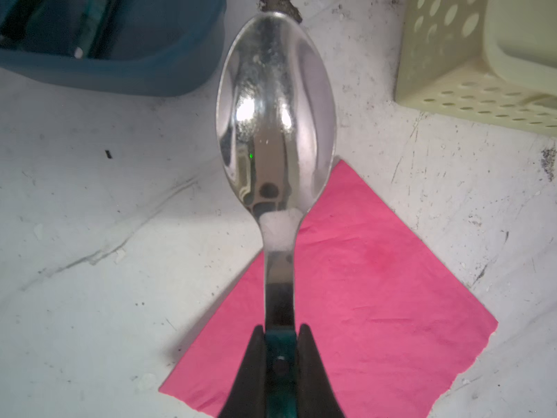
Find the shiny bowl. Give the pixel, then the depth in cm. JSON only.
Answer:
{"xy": [275, 108], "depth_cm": 7.7}

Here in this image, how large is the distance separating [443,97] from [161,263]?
0.225 m

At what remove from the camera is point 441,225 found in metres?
0.196

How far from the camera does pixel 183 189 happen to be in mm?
174

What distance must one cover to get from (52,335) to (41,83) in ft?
0.547

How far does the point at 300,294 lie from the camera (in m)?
0.184

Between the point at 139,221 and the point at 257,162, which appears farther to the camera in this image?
the point at 139,221

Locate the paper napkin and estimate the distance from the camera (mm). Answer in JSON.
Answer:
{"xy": [371, 307], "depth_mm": 192}

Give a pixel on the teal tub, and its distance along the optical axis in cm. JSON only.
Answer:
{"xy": [136, 77], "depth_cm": 10.8}

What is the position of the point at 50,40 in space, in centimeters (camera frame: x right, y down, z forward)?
(-14.9, -10.3, 15.4)

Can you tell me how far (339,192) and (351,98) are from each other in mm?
68

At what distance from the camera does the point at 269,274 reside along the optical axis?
0.088 metres

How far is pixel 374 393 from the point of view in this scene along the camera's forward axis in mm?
197

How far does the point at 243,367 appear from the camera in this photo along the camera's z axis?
2.84 inches

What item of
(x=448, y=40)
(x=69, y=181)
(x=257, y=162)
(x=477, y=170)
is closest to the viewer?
(x=257, y=162)

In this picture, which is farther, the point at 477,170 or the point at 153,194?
the point at 477,170

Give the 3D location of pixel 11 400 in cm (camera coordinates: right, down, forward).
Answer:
(-19.4, 13.0, 17.6)

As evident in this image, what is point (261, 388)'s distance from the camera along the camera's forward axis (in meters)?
0.066

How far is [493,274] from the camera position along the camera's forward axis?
0.204m

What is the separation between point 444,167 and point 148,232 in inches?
9.40
